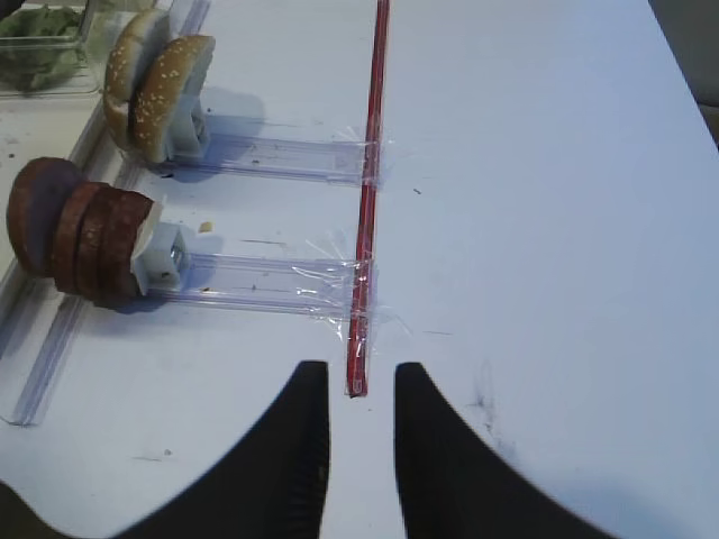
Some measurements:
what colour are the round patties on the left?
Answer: reddish brown
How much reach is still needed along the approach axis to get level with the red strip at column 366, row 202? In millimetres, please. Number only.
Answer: 279
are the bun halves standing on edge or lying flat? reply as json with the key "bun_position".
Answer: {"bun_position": "standing on edge"}
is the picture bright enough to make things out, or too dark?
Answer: bright enough
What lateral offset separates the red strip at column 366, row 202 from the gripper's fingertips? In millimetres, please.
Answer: right: 5
